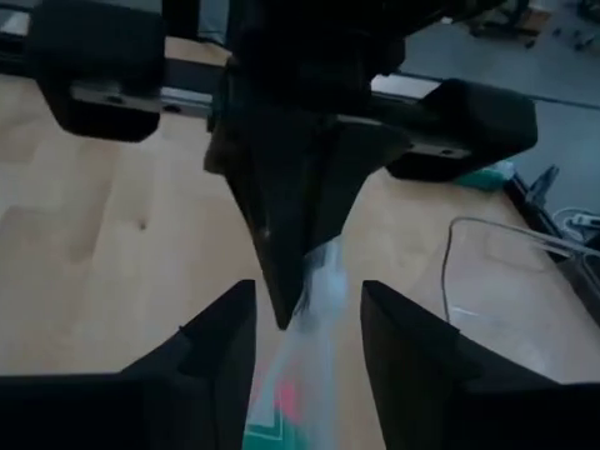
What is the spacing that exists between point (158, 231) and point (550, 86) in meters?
4.027

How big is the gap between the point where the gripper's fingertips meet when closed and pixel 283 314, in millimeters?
44

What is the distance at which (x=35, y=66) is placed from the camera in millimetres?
114

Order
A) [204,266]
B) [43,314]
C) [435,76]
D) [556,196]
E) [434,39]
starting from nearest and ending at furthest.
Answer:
[43,314]
[204,266]
[556,196]
[435,76]
[434,39]

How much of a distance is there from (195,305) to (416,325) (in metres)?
0.286

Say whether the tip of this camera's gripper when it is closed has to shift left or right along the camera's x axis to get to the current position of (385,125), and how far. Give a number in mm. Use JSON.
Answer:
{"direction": "right", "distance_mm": 30}

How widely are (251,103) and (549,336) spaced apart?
42.6 centimetres

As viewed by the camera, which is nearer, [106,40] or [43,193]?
[106,40]

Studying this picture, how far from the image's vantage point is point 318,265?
0.147 metres

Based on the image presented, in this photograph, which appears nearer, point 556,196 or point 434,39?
point 556,196

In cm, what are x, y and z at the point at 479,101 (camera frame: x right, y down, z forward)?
(7.0, -4.8, 16.6)

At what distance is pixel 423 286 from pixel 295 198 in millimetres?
319

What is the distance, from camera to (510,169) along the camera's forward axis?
0.570 metres

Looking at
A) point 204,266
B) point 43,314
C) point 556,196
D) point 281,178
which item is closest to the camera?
point 281,178

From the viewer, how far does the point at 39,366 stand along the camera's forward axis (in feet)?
0.881

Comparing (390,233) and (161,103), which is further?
(390,233)

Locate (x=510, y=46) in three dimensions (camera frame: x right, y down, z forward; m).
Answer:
(1.992, -1.697, 4.029)

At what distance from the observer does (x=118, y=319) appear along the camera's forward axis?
31.0 centimetres

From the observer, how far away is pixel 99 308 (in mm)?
311

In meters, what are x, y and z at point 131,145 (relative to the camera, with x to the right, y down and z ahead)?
(-0.194, -0.091, 0.452)

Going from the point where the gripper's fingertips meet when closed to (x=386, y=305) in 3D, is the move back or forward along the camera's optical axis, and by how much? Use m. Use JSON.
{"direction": "back", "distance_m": 0.021}

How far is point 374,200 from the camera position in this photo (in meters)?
0.503

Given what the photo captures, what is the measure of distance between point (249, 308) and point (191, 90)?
9.3cm

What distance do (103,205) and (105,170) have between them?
52 mm

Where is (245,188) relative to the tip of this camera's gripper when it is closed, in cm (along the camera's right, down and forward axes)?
(-2.2, -3.3, 4.3)

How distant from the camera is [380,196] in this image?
513 mm

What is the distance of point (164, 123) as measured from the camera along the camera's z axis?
49.6cm
